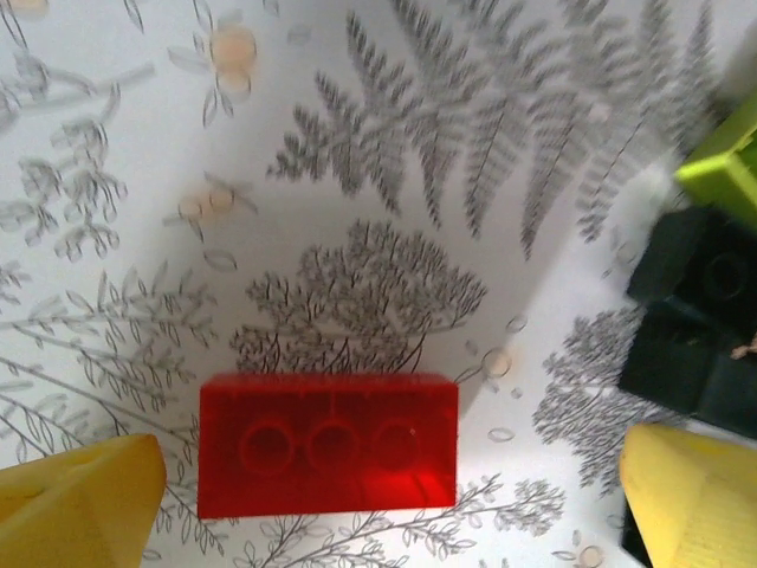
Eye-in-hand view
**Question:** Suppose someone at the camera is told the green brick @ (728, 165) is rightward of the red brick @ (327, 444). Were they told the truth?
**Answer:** yes

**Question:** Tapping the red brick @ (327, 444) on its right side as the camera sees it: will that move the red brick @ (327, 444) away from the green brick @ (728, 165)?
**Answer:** yes

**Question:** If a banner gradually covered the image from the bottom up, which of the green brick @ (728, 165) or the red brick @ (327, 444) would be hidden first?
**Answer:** the red brick

